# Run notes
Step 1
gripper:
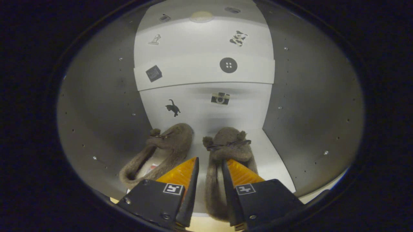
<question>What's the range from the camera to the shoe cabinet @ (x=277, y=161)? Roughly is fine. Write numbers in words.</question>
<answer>Nineteen centimetres.</answer>
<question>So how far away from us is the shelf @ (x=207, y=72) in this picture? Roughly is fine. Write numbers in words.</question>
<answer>Twenty centimetres.</answer>
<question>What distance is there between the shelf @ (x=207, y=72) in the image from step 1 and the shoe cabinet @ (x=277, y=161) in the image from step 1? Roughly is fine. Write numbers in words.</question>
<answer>Twenty-eight centimetres.</answer>
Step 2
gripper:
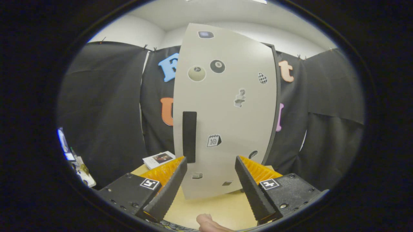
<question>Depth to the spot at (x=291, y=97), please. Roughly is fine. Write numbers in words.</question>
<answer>Seventy-four centimetres.</answer>
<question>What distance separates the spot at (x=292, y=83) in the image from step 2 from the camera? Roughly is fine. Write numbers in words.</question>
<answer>Seventy centimetres.</answer>
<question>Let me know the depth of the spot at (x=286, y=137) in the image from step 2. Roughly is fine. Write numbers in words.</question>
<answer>Eighty centimetres.</answer>
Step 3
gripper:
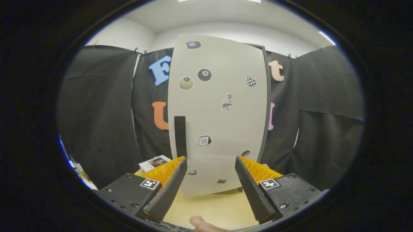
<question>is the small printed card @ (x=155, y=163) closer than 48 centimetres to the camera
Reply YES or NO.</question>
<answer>NO.</answer>
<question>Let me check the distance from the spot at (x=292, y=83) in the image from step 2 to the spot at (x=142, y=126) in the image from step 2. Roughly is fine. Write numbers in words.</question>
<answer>One hundred sixty-four centimetres.</answer>
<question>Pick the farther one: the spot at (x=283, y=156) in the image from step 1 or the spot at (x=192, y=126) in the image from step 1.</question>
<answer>The spot at (x=192, y=126) in the image from step 1.</answer>
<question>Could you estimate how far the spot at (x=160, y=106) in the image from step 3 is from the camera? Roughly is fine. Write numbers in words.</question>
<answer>Ninety-seven centimetres.</answer>
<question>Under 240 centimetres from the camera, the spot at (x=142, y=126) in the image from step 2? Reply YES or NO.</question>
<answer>YES.</answer>
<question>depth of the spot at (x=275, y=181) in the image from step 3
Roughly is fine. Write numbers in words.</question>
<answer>Six centimetres.</answer>
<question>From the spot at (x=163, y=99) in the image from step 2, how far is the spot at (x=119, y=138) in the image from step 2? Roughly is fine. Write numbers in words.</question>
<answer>Sixty-seven centimetres.</answer>
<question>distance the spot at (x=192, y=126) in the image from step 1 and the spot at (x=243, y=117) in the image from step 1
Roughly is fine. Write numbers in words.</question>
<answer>Fourteen centimetres.</answer>
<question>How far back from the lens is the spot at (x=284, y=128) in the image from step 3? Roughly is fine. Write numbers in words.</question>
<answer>Eighty-six centimetres.</answer>
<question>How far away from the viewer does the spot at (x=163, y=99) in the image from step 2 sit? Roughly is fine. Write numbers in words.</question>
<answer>Ninety-six centimetres.</answer>
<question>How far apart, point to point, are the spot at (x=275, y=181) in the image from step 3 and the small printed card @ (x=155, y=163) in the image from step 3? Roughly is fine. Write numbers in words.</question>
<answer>Eighty-seven centimetres.</answer>
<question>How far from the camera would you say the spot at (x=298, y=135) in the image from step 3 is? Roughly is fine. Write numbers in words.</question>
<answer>Seventy-eight centimetres.</answer>
